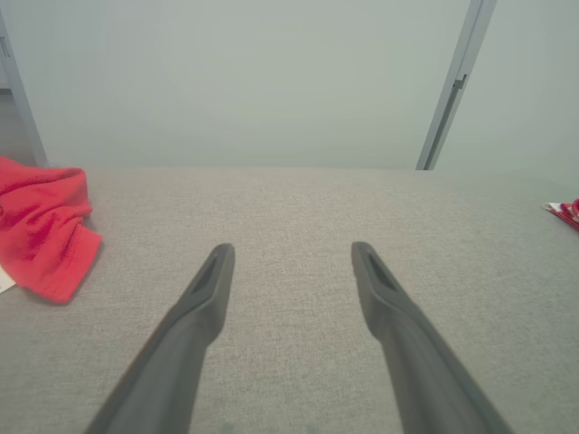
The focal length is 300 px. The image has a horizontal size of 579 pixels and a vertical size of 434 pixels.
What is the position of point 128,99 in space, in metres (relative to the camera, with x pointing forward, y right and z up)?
(0.631, -0.344, 0.251)

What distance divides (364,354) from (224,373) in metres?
0.09

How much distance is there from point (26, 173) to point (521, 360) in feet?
1.40

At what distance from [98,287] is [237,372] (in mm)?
124

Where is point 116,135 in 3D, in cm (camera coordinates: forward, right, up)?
(67.1, -39.0, 18.4)

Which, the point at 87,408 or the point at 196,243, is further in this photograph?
the point at 196,243

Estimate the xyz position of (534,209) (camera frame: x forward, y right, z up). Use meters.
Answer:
(0.419, 0.356, 0.011)

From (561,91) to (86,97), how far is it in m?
1.23

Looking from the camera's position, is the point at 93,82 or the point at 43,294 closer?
the point at 43,294

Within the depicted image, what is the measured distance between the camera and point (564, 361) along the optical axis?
0.21 metres

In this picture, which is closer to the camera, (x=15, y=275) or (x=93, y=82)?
(x=15, y=275)

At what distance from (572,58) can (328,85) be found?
695 mm

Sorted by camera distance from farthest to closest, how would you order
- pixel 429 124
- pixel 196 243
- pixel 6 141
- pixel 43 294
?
pixel 6 141 > pixel 429 124 > pixel 196 243 > pixel 43 294

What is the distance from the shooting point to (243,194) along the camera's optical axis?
35.9cm

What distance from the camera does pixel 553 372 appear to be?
203 millimetres

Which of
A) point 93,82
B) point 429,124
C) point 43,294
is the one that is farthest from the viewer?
point 429,124

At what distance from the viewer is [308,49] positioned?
0.63 m

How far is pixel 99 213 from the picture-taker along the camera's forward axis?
0.30m

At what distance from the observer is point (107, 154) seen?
0.69m

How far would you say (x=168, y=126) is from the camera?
0.67 metres

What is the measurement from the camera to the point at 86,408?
16.0 centimetres

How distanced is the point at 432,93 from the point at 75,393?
851mm

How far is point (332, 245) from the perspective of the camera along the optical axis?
0.29 metres
